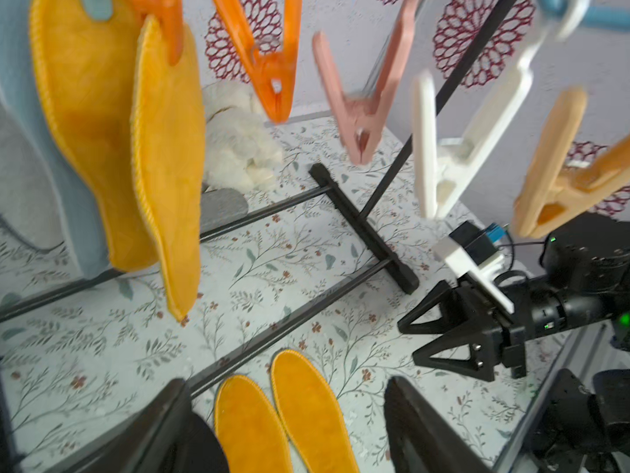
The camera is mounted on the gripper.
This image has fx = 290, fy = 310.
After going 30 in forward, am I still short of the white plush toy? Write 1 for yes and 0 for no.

0

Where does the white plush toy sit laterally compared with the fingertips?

Left: 3.5 in

